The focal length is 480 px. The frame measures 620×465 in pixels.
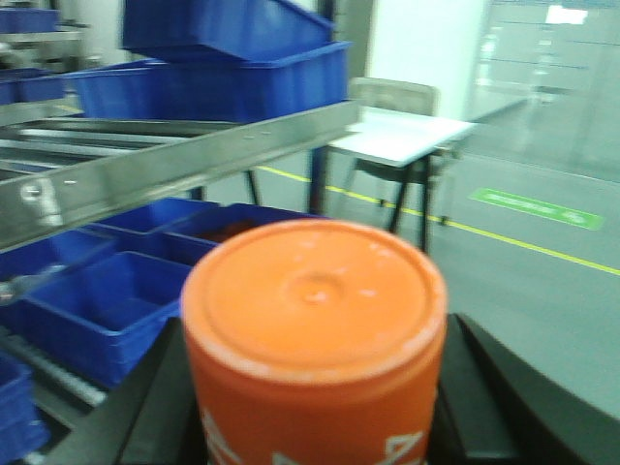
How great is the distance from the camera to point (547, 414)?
80 mm

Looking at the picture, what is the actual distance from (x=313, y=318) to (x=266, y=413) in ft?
0.05

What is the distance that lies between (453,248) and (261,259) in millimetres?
4087

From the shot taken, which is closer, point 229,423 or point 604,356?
point 229,423

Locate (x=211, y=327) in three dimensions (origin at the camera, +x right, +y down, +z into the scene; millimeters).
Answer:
(-16, 18, 77)

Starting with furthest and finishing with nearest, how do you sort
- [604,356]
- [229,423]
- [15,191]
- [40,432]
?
[604,356] > [40,432] > [15,191] > [229,423]

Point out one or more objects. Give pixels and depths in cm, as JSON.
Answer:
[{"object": "orange capacitor", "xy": [315, 330], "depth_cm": 7.7}]

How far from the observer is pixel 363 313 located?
0.08 meters

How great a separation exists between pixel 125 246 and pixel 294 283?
158.3 centimetres

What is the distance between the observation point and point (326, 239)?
97mm

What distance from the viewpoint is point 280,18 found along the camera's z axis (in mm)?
1204

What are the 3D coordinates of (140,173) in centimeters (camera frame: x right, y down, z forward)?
(-29.8, -7.5, 85.6)

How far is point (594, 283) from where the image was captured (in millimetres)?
3540

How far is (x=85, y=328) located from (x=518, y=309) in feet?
9.40

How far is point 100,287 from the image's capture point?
4.707 feet

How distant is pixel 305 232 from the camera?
9.9 centimetres

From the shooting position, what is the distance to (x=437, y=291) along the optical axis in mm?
84

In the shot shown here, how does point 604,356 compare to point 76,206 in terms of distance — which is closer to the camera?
point 76,206
